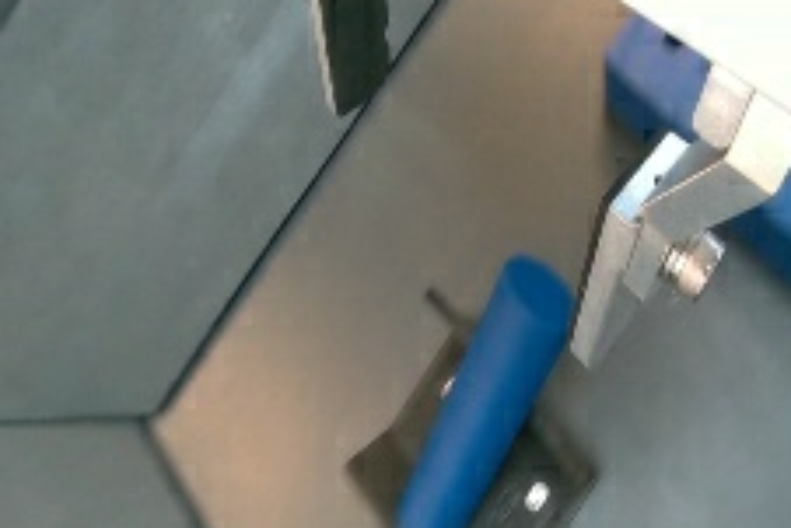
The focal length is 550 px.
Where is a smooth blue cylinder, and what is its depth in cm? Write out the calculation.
Position in the image: (523, 330)
Edge pixels: (446, 395), (519, 429)
Apparent span = √((519 - 446)² + (429 - 395)²) = 81 px
Real span ≈ 4.0 cm
Depth = focal length × real span / apparent span = 550 × 4.0 / 81 = 27.2 cm
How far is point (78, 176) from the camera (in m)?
0.392
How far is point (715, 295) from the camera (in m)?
0.339
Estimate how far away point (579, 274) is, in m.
0.366
